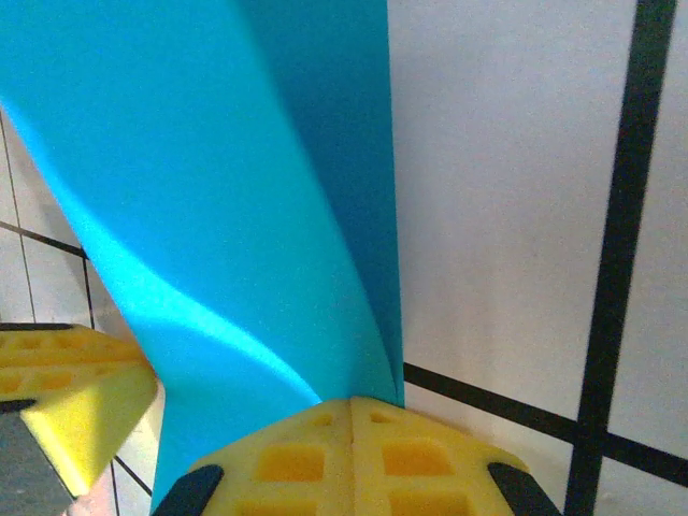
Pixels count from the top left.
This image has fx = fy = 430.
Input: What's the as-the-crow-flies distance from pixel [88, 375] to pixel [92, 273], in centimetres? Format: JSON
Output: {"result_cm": 4}
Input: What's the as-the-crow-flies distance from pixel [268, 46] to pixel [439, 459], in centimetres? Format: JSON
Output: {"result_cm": 7}
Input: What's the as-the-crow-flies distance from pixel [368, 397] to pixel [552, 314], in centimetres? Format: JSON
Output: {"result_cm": 4}
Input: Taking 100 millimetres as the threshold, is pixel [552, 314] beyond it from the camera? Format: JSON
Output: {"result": false}
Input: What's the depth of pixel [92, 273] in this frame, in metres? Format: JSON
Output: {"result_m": 0.15}
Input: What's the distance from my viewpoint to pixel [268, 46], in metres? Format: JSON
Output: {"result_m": 0.07}
